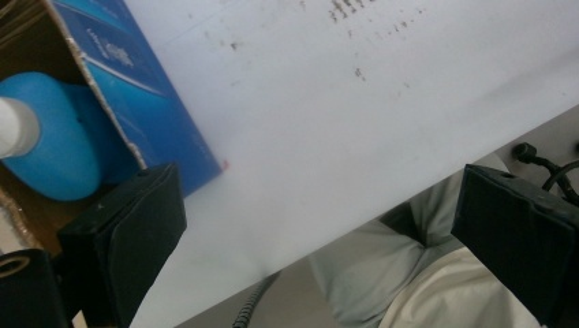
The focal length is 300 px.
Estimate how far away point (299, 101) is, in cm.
34.2
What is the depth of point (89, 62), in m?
0.18
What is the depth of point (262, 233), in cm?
35.9
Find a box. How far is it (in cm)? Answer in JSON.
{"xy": [146, 103], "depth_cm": 24.0}
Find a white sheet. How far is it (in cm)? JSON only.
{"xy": [355, 108], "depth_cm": 34.5}
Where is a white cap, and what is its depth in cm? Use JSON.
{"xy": [15, 126], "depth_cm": 15.4}
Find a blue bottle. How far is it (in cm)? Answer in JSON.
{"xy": [58, 140], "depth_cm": 17.6}
